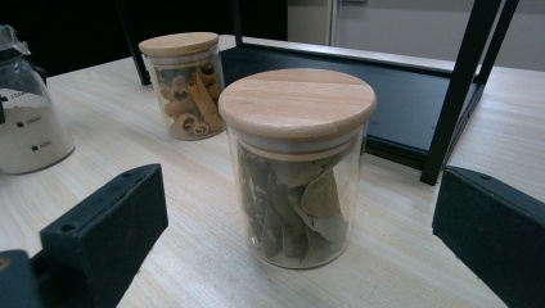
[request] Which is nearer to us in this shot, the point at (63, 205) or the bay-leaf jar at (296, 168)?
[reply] The bay-leaf jar at (296, 168) is in front.
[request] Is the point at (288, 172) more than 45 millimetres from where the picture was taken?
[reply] Yes.
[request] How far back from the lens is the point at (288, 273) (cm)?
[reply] Around 14.2 centimetres.
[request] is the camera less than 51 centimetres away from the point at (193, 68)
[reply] Yes.
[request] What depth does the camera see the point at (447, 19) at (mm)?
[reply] It's about 1338 millimetres away.
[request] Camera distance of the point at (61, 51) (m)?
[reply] The point at (61, 51) sits about 0.712 metres away.
